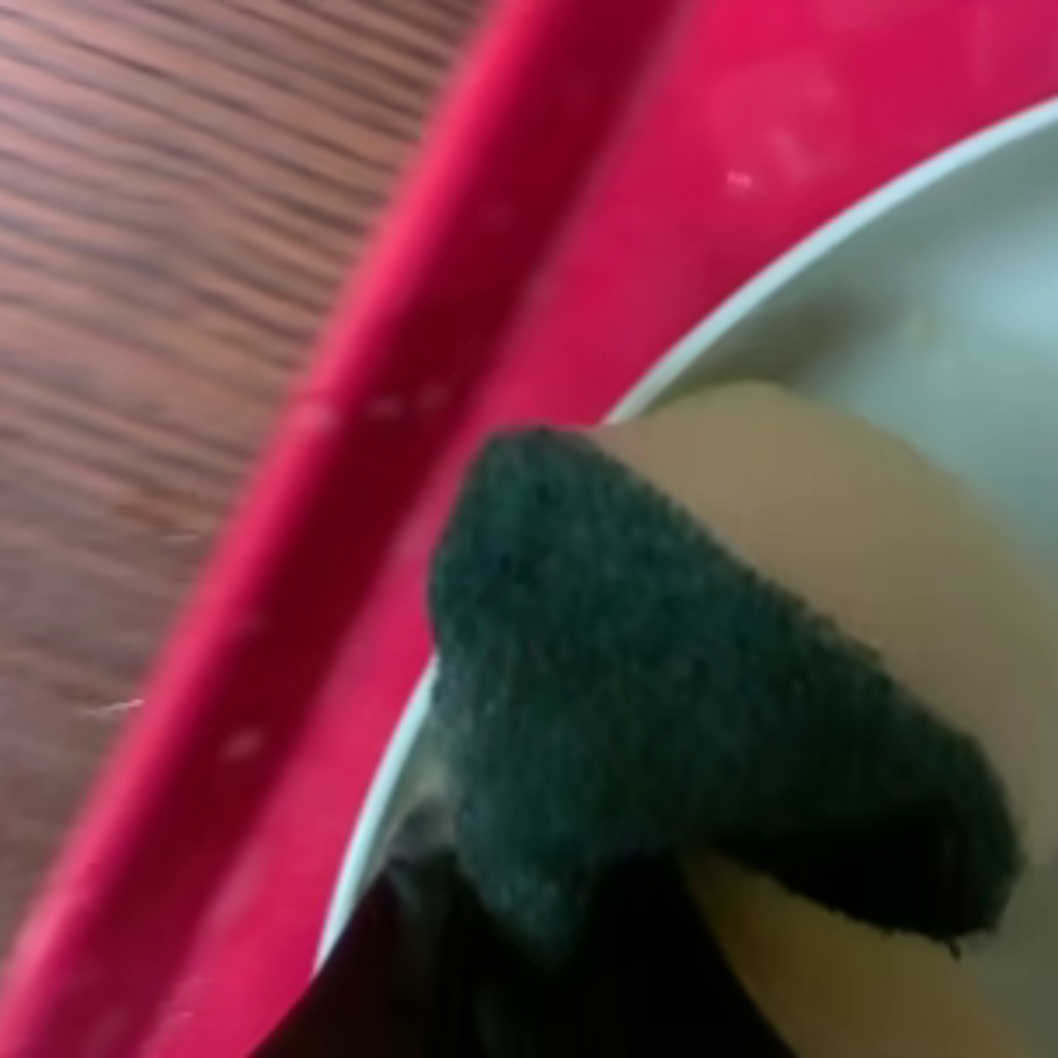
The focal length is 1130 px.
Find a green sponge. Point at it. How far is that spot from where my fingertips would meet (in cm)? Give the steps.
Where the fingertips would meet: at (524, 836), depth ~ 9.5 cm
Green sponge: at (666, 715), depth ~ 7.7 cm
Ahead = object depth - fingertip depth = 7.7 - 9.5 = -1.8 cm
Right of the fingertips ~ 1.0 cm
Down from the fingertips ~ -1.5 cm
Total distance = sqrt(ahead**2 + right**2 + down**2) = sqrt((-1.8)**2 + 1.0**2 + (-1.5)**2) = 2.5 cm
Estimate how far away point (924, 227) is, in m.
0.10
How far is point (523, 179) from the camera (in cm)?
10.3
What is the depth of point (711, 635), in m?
0.08
